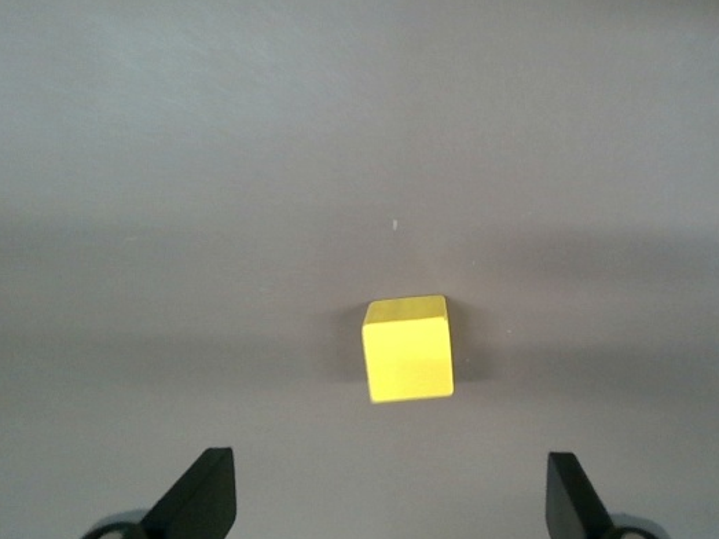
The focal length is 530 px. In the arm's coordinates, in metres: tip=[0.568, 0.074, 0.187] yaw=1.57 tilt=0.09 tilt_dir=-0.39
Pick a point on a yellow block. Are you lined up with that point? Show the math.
Yellow block: at (410, 347)
Spot straight below the gripper: (418, 323)
Offset right in the picture ≈ -0.005 m
Offset up in the picture ≈ -0.014 m
Picture right, in the arm's axes = (cos(yaw), sin(yaw)) = (cos(1.57), sin(1.57)) = (0.001, 1.000)
Picture up, in the arm's axes = (-sin(yaw), cos(yaw)) = (-1.000, 0.001)
Move = offset right · picture right + offset up · picture up = -0.005 · (0.001, 1.000) + (-0.014) · (-1.000, 0.001) = (0.014, -0.005) m
Target = tip + move = (0.568, 0.074) + (0.014, -0.005) = (0.582, 0.069) m
Distance to move = √(0.014² + (-0.005)²) = 0.015 m
Lined up (within 0.02 m)? 0.015 < 0.02, so yes
